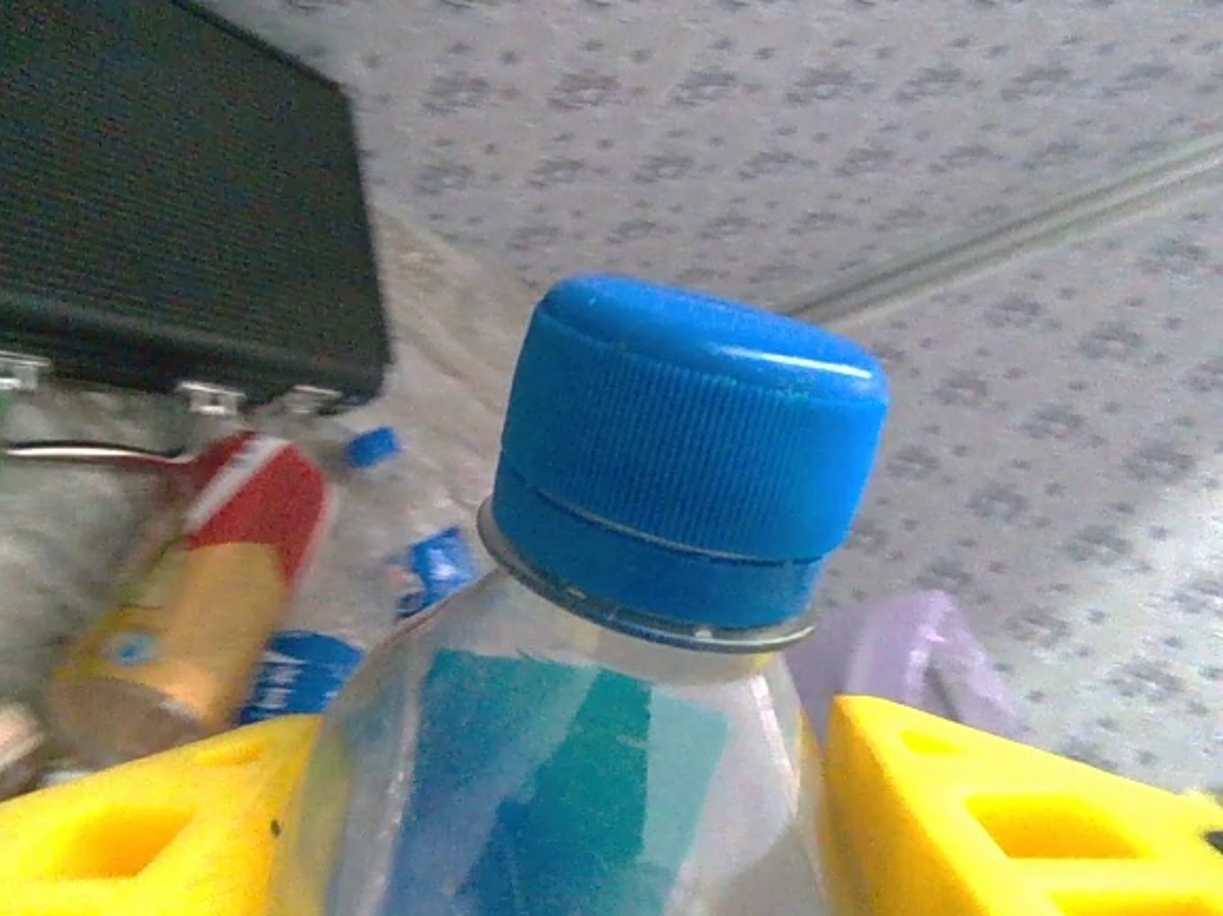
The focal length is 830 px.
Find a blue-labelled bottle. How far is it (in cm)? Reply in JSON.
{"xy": [568, 762], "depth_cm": 6.0}
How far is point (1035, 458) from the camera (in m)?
0.758
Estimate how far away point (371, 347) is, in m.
0.462
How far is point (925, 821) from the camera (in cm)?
6.4
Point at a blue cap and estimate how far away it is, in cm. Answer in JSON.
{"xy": [695, 434], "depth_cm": 5.8}
